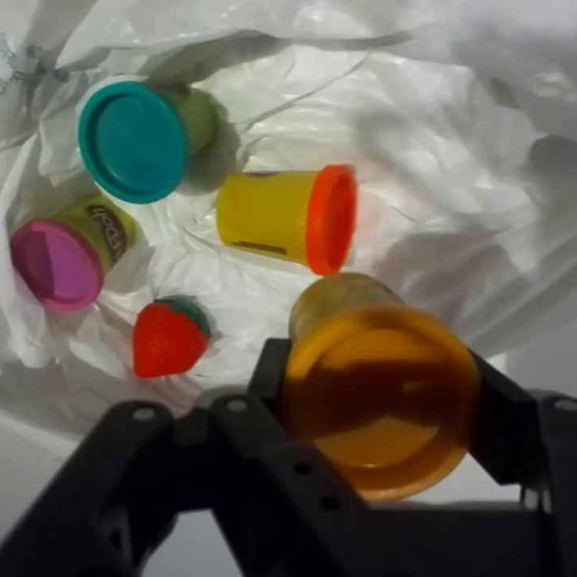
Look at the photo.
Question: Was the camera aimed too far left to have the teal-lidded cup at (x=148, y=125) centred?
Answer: no

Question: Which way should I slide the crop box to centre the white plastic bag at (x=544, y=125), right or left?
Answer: right

